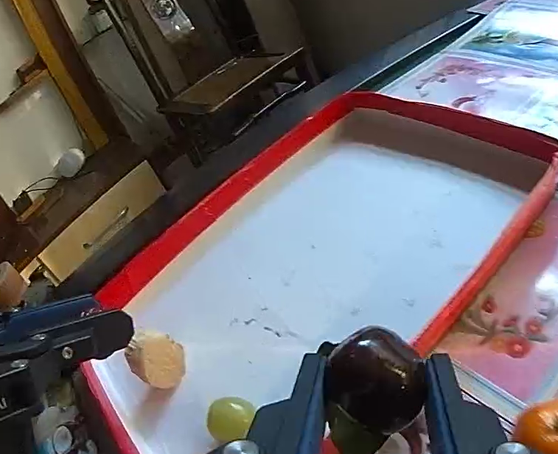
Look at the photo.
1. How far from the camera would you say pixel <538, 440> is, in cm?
12.6 cm.
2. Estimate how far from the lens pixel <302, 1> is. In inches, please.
75.2 in.
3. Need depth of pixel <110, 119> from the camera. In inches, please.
74.5 in.
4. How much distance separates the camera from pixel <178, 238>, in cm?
32.6 cm.
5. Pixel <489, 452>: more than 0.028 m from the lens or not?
Yes.
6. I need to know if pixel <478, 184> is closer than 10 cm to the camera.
No.
